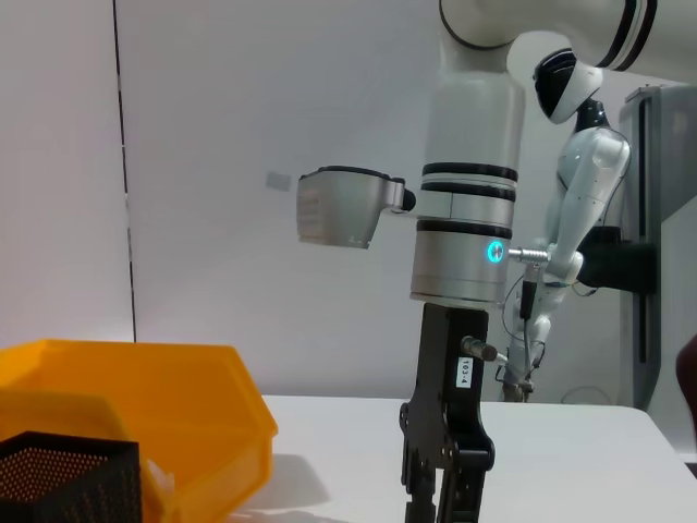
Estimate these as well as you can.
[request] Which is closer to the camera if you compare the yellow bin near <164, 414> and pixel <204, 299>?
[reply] That would be the yellow bin near <164, 414>.
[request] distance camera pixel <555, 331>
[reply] Depth: 2.45 meters.
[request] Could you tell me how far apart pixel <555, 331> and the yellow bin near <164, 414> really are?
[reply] roughly 2.15 meters
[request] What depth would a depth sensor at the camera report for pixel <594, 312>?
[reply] 2.42 meters or so.
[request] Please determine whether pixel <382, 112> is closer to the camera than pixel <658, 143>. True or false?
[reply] true
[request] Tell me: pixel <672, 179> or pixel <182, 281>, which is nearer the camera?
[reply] That's pixel <182, 281>.
